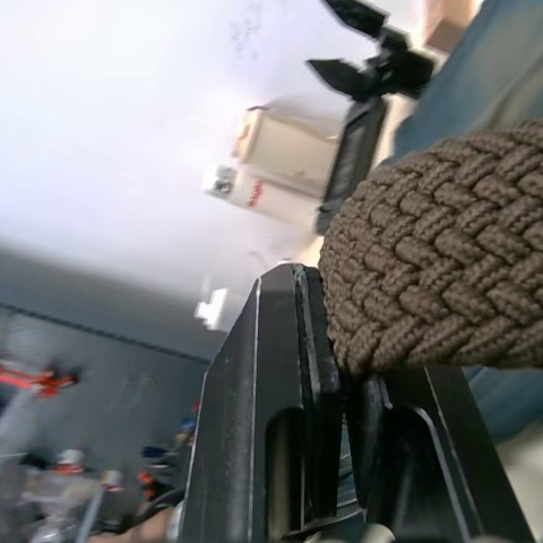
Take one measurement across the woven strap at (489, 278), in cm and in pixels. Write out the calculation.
Actual span ≈ 3.1 cm
Opposite edges: (489, 131), (489, 365)
Span in pixels = 365 − 131 = 234 px
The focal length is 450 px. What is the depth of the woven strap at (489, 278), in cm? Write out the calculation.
Distance = focal length × actual span ÷ span in pixels = 450 × 3.1 ÷ 234 = 6.0 cm
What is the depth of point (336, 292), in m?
0.066
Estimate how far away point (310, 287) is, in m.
0.073
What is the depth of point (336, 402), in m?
0.059
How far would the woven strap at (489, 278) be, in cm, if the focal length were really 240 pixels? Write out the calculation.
Distance = focal length × actual span ÷ span in pixels = 240 × 3.1 ÷ 234 = 3.2 cm
